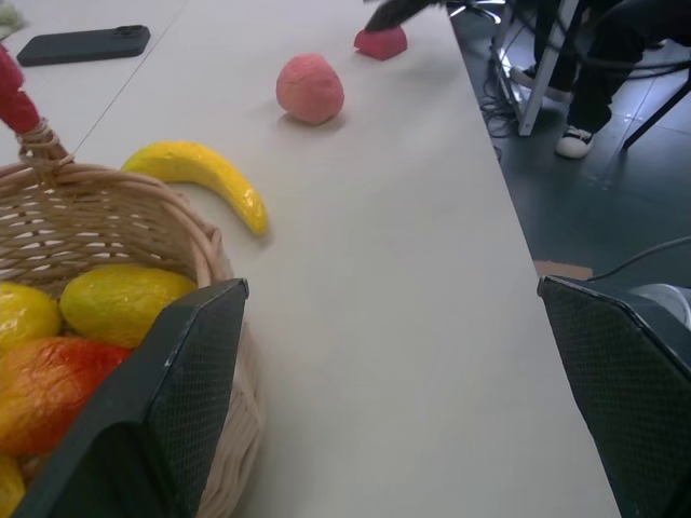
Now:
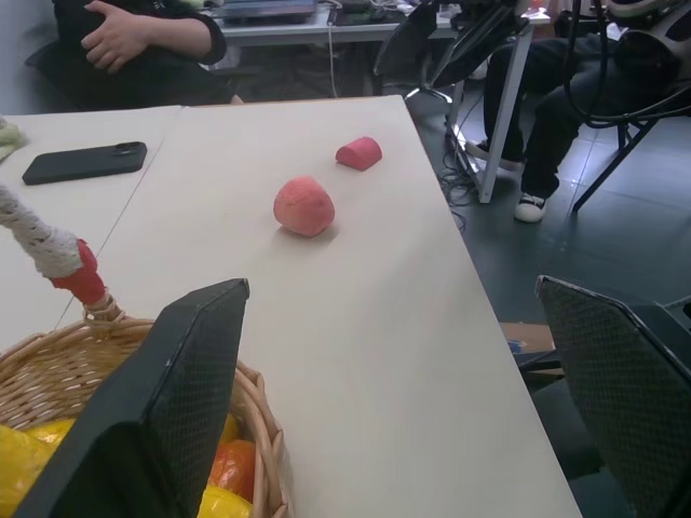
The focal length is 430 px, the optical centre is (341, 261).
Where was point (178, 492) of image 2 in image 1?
on the gripper
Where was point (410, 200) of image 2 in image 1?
[434, 93]
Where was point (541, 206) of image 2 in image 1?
[587, 141]
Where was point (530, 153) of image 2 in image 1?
[582, 82]
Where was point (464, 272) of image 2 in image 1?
[486, 169]
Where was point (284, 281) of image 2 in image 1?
[282, 168]
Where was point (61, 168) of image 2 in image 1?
[58, 50]
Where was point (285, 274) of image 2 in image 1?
[284, 161]
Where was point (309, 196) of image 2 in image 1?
[315, 75]
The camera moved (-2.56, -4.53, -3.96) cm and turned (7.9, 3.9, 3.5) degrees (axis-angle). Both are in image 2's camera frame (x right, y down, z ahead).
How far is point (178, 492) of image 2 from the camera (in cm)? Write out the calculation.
Match in image 1: it moves with the camera, so can't triangulate
Depth ≈ 6.3 cm
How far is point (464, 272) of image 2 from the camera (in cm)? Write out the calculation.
Match in image 1: (486, 169)
Lens distortion: small
Corrected for the turn = (486, 169) rotated by (-7.9, -3.9, -3.5) degrees = (448, 223)
Disparity in y = 223 - 272 = -49 px
Pixels from centre = 223 - 261 = -38 px
Depth = (focal length * move down - pixels from centre * move ahead) / disparity = (430 * (-4.53) - (-38) * (-3.96)) / (-49) = (-1947.9 - 150.48) / (-49) = -2098.38 / (-49) = 42.8 cm
